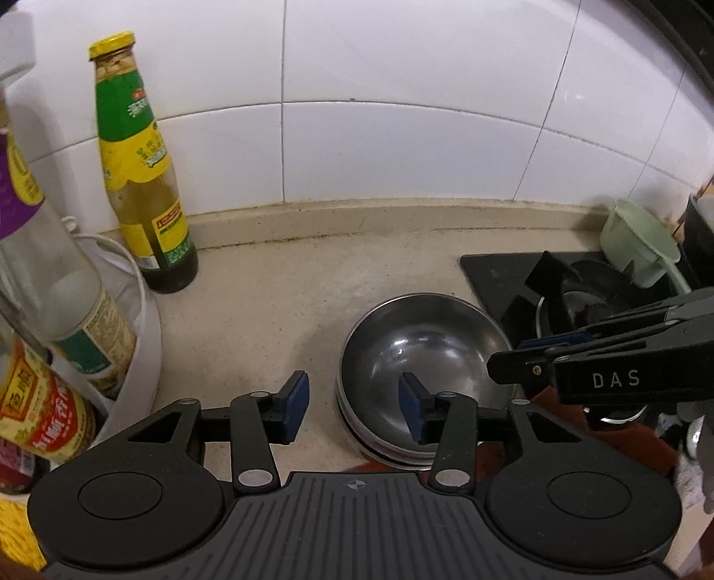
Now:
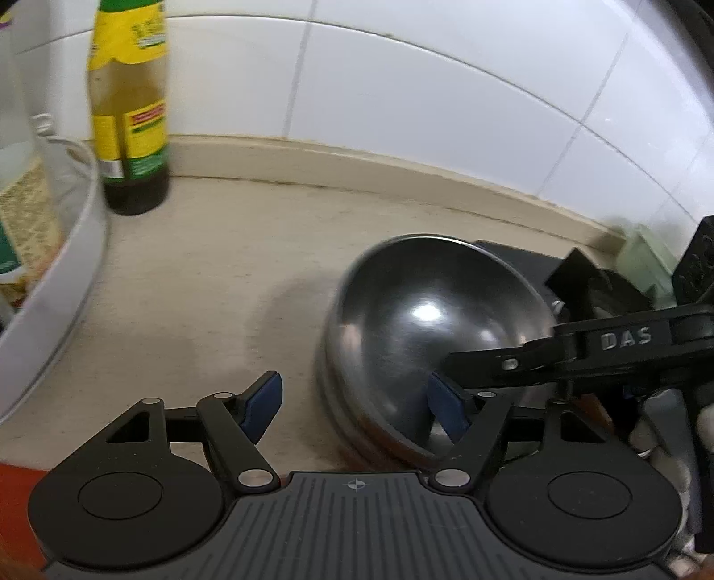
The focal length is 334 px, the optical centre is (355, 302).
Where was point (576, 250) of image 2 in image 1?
[546, 253]
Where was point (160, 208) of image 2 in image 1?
[195, 281]
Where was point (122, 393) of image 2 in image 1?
hidden
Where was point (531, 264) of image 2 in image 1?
[513, 266]
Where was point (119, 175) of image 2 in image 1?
[157, 266]
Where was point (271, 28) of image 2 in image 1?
[251, 115]
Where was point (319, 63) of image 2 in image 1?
[298, 136]
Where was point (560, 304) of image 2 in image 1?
[541, 299]
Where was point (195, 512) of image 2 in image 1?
on the gripper
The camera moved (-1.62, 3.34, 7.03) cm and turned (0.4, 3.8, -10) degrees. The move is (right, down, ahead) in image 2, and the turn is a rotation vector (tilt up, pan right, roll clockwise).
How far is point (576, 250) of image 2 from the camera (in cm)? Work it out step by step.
Same point in image 1: (546, 253)
Lens distortion: too large to triangulate
Depth ≈ 26.6 cm
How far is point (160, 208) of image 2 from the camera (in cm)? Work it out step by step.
Same point in image 1: (195, 281)
Lens distortion: too large to triangulate
Depth ≈ 25.9 cm
